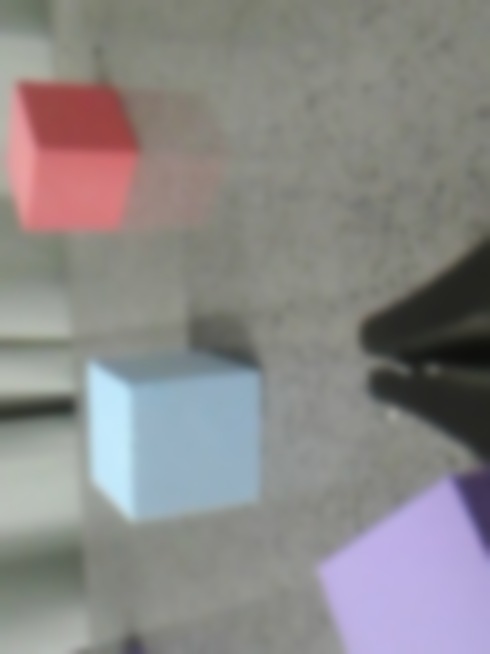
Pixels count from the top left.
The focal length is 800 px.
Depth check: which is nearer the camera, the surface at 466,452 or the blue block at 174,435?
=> surface at 466,452
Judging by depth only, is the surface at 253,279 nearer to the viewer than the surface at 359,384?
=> Nope.
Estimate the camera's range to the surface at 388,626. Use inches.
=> 6.9
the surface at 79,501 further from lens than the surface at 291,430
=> Yep.
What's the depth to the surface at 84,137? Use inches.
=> 17.7
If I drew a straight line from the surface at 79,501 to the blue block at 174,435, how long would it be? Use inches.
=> 13.9
